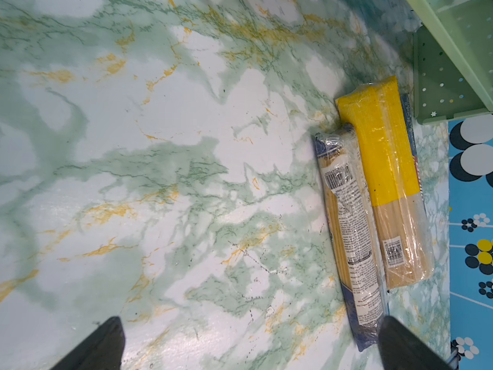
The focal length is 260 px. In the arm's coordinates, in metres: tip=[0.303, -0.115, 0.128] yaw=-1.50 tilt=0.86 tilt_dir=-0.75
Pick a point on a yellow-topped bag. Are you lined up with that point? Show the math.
Yellow-topped bag: pixel (369, 108)
Spot straight below the gripper: (139, 270)
Gap right in the image ≈ 0.264 m
Gap up in the image ≈ 0.153 m
Image right, in the arm's axes = (cos(yaw), sin(yaw)) = (cos(-1.50), sin(-1.50)) = (0.071, -0.997)
Image up, in the arm's axes = (-sin(yaw), cos(yaw)) = (0.997, 0.071)
Move = gap right × image right + gap up × image up = 0.264 × (0.071, -0.997) + 0.153 × (0.997, 0.071) = (0.171, -0.252) m
Target = tip + move = (0.303, -0.115) + (0.171, -0.252) = (0.474, -0.367) m
Length of the move = √(0.171² + (-0.252)²) = 0.305 m
Lined up (within 0.02 m)? 0.305 ≥ 0.02, so no
